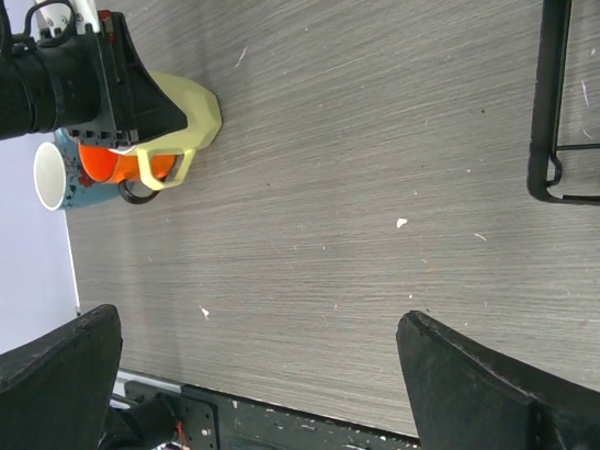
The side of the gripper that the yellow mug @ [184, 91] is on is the left.
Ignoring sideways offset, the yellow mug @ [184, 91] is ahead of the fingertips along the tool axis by 349 mm.
